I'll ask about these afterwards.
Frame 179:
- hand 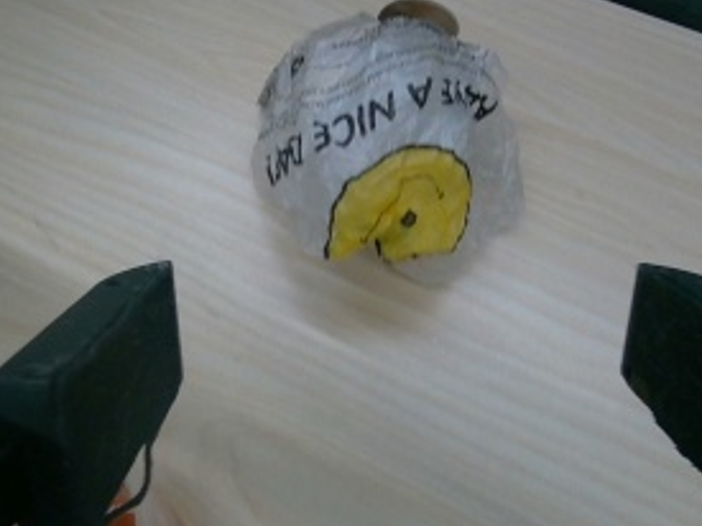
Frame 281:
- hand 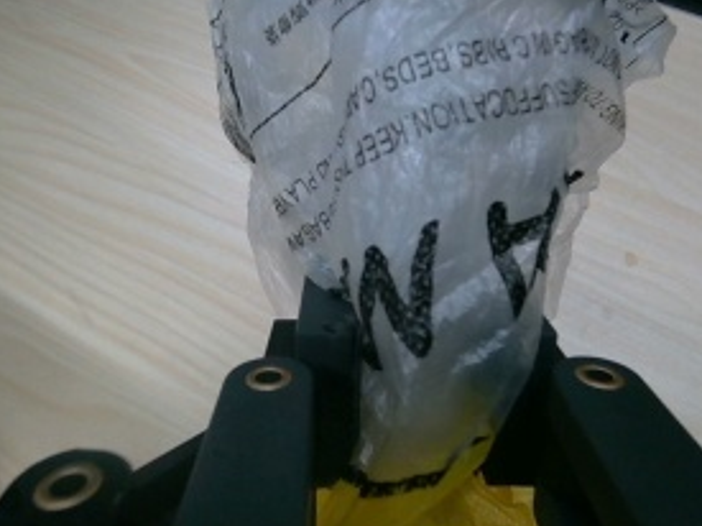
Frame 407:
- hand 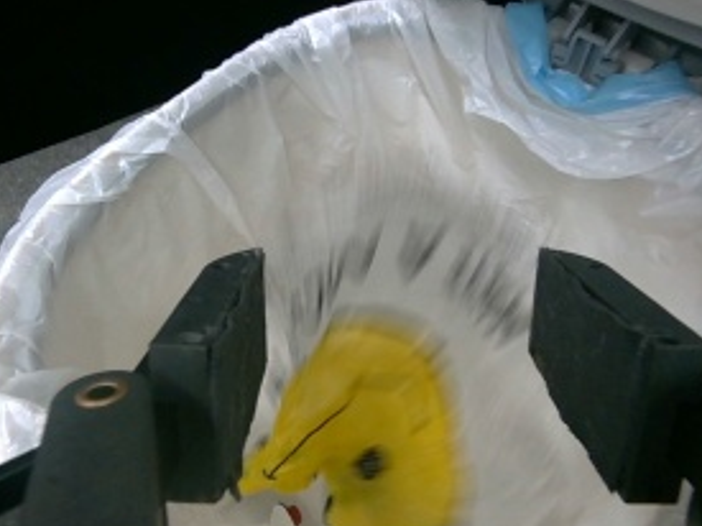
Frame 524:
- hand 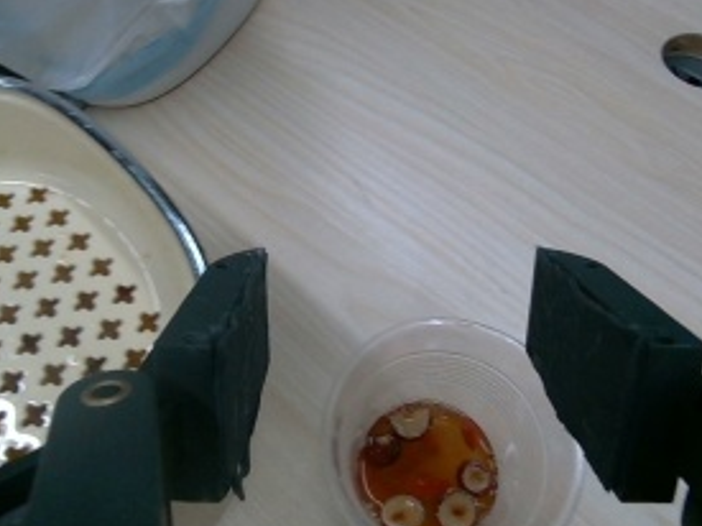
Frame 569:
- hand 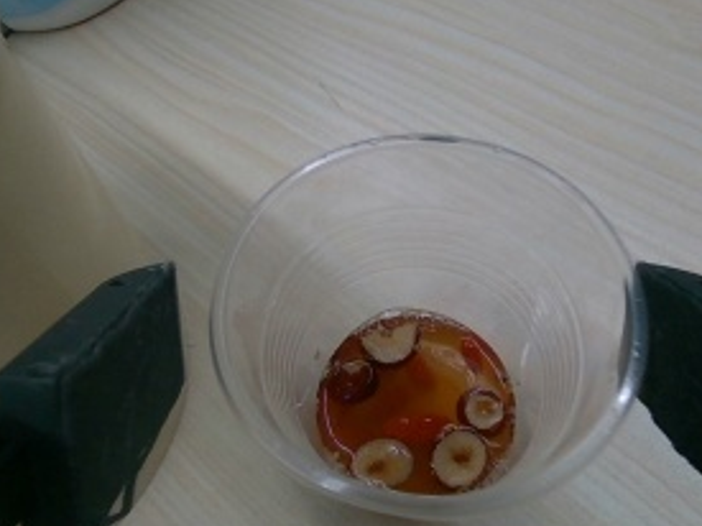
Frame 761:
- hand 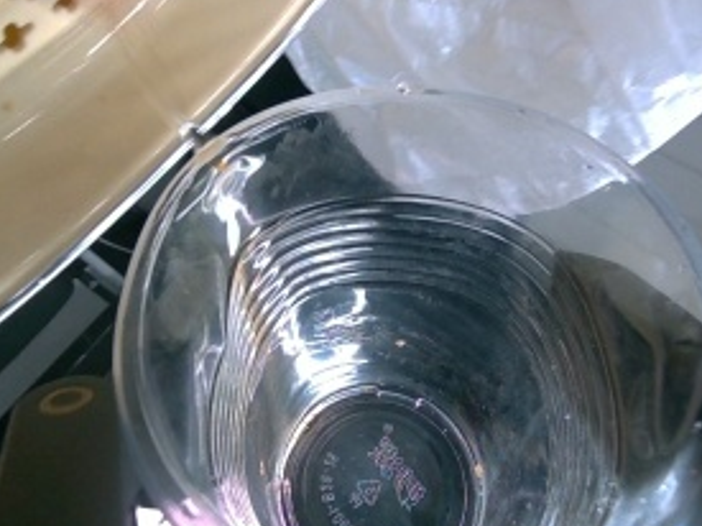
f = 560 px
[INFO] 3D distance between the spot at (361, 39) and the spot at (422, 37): 27 millimetres
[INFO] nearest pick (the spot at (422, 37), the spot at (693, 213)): the spot at (422, 37)
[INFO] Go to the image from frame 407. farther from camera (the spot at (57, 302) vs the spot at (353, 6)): the spot at (353, 6)
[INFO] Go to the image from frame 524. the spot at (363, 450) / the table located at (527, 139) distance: 202 millimetres
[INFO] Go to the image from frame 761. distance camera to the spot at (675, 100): 200 millimetres
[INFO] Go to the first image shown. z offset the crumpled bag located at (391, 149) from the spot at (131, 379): 126 millimetres
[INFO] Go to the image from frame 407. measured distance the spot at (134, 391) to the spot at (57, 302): 106 millimetres
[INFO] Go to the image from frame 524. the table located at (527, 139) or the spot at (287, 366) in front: the spot at (287, 366)
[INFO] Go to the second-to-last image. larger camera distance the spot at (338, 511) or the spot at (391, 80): the spot at (391, 80)
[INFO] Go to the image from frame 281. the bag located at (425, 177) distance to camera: 68 millimetres
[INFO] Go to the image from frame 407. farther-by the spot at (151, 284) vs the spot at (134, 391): 141 millimetres
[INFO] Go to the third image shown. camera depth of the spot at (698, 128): 163 millimetres
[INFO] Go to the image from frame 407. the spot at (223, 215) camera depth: 219 millimetres
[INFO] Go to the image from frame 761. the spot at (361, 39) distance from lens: 227 millimetres
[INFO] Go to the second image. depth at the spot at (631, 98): 290 millimetres
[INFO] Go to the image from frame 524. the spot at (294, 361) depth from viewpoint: 259 millimetres
